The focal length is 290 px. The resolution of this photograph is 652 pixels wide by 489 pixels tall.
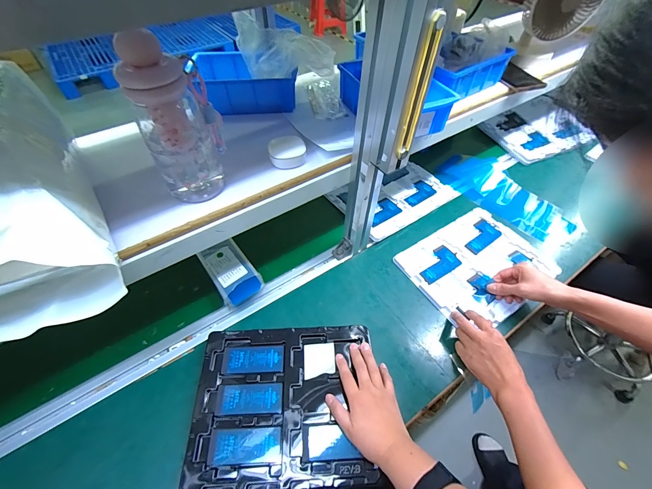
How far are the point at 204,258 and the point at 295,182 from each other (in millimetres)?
257

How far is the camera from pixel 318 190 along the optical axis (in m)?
0.494

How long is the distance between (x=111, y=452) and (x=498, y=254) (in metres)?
0.780

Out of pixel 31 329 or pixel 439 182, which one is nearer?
pixel 31 329

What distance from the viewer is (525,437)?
1.251ft

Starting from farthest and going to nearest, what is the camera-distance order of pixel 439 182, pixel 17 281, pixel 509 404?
pixel 439 182 → pixel 509 404 → pixel 17 281

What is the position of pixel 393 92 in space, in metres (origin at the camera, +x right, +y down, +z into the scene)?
(0.080, -0.180, 0.351)

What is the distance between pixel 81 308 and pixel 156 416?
24.5 centimetres

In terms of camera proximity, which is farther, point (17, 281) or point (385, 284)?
point (385, 284)

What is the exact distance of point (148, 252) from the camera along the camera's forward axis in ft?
1.236

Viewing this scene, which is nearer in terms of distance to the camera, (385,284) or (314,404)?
(314,404)

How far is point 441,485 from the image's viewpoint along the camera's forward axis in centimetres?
32.7

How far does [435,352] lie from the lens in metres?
0.525

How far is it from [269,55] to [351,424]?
2.132 ft

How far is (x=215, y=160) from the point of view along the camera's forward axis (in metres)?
0.402

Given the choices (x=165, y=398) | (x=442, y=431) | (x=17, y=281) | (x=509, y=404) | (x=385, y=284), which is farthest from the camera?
(x=442, y=431)

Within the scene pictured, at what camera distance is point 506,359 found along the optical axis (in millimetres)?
462

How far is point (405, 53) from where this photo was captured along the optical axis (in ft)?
1.024

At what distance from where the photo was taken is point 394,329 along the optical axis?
54.4 cm

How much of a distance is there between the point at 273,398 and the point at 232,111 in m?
0.510

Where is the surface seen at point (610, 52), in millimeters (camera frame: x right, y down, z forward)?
(198, -134, 206)

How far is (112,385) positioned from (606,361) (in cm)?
180.3

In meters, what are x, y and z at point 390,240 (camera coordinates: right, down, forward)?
(0.151, -0.009, 0.692)
